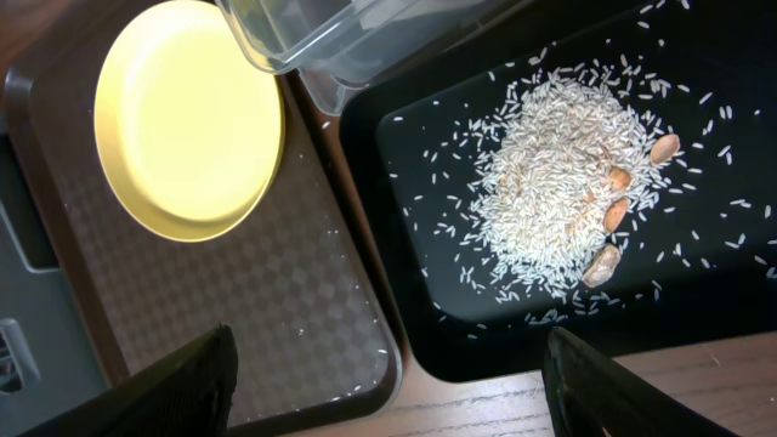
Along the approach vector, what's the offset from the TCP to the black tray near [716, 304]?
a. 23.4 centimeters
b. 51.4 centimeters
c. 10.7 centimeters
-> c.
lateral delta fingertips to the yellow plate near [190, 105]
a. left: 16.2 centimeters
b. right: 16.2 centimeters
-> a.
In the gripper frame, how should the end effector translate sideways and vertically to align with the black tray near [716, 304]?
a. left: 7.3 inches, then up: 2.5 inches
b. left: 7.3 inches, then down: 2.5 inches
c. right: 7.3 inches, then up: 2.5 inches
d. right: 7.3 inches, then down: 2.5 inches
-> d.
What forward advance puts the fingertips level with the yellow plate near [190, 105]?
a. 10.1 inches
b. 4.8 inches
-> a.
